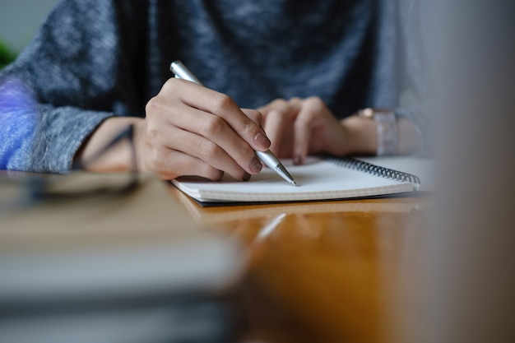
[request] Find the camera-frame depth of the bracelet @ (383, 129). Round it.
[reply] approx. 0.75 m
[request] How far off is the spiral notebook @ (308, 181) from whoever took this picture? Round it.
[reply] approx. 0.49 m
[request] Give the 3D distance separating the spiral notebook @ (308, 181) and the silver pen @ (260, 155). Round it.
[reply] approx. 0.04 m
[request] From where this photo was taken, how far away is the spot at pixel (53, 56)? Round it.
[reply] approx. 0.69 m
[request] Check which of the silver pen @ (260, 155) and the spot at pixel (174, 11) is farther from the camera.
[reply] the spot at pixel (174, 11)
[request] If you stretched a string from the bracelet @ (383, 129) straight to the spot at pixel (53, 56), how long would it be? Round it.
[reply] approx. 0.35 m
